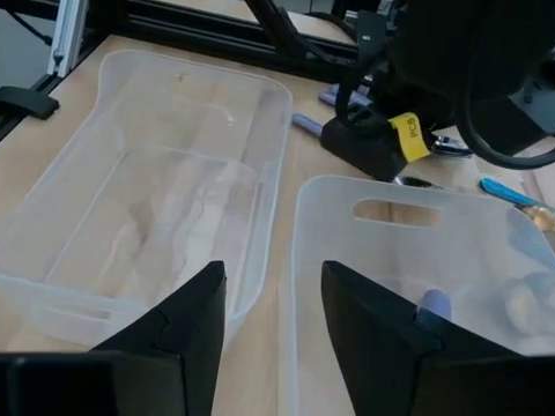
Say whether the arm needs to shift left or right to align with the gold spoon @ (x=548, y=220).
Right
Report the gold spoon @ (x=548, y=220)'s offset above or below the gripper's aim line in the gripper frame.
Down by 74 millimeters
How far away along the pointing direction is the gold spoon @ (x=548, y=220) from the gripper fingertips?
225 millimeters
